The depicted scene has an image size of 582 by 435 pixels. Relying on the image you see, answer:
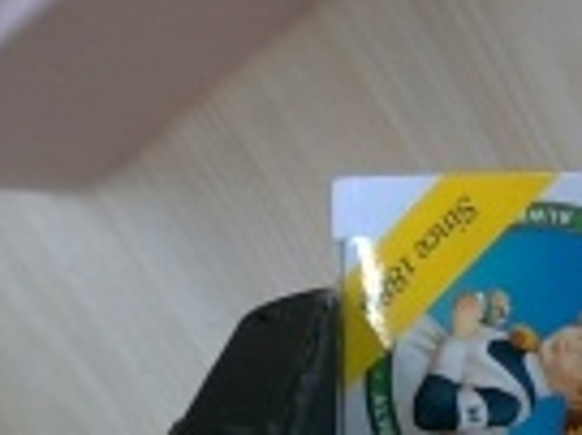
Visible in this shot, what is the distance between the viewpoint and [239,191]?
10.61 inches

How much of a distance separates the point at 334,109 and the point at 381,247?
16.4 centimetres

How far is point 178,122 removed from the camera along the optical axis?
0.891 feet

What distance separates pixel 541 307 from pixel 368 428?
0.076ft

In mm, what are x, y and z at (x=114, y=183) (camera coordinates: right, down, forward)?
(-47, -9, 273)

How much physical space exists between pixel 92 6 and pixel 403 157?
0.382ft

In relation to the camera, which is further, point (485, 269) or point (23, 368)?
point (23, 368)

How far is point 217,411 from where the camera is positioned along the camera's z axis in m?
0.078

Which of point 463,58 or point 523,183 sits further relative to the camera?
point 463,58

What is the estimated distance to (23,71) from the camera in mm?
173

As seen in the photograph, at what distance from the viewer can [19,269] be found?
0.277 m

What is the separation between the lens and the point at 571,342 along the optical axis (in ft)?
0.317

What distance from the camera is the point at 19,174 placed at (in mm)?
222

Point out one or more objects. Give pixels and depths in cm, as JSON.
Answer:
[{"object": "box", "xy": [532, 381], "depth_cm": 9.7}]

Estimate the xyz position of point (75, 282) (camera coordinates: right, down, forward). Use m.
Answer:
(-0.059, 0.019, 0.275)

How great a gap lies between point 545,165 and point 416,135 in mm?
37

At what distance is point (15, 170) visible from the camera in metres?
0.214

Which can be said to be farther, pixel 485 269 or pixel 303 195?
pixel 303 195
